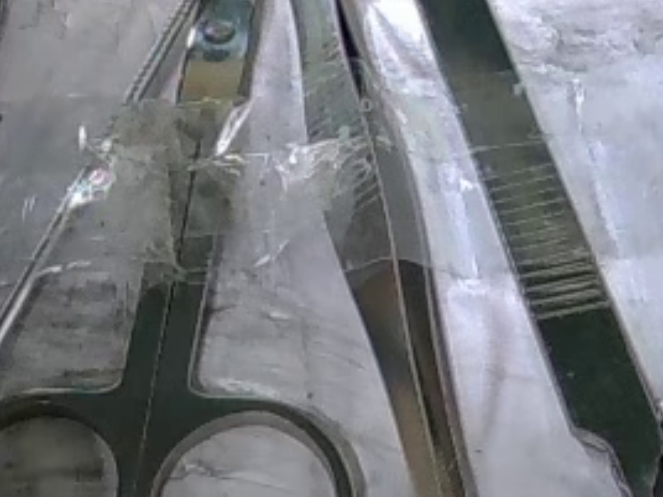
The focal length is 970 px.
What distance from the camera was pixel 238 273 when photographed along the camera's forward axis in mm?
113

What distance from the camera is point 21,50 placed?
13.4 cm

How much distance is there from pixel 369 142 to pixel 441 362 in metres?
0.03

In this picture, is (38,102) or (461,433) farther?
(38,102)

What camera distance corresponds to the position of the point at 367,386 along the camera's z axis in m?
0.10

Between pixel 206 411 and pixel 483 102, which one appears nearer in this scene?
pixel 206 411

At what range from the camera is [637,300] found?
114 mm

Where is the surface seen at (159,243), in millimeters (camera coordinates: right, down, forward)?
(-20, -1, 114)

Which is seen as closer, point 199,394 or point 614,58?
point 199,394

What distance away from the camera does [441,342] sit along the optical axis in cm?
10.8

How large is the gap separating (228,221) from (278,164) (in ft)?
0.04

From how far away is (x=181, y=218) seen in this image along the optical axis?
11.6 cm

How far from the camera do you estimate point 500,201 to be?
122mm

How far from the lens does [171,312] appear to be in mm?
109

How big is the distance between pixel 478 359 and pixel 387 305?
12 millimetres

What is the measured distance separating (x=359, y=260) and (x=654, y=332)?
3.3 cm

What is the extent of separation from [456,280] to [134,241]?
37 mm

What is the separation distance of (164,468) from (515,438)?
36mm

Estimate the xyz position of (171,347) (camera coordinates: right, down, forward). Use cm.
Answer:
(-1.8, 1.1, 10.6)

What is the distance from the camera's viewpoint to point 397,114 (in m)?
0.13

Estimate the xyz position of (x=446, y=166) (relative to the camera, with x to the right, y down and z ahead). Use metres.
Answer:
(0.014, -0.010, 0.125)
